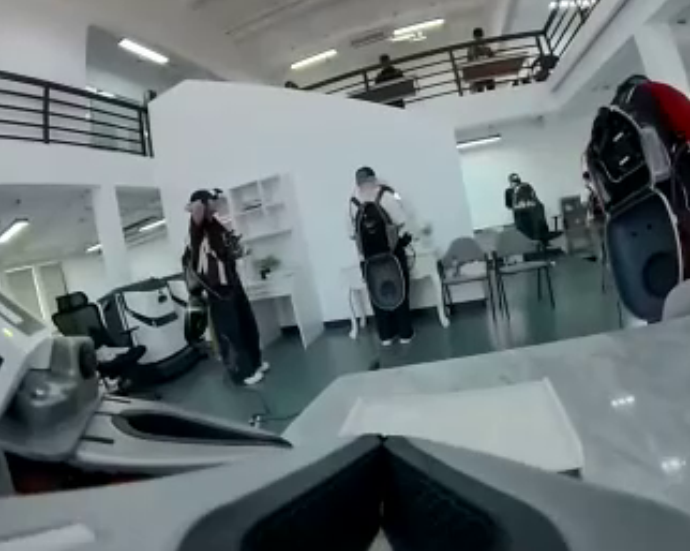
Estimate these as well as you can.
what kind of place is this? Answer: an indoor office or workshop space
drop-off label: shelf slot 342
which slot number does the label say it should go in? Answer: the label says it should go in shelf slot 342.
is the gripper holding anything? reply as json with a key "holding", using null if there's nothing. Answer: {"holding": null}
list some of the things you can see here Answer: people with backpacks, chairs, white shelves, a table, black railings, ceiling lights
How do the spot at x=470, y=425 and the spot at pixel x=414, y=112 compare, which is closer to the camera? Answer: The spot at x=470, y=425.
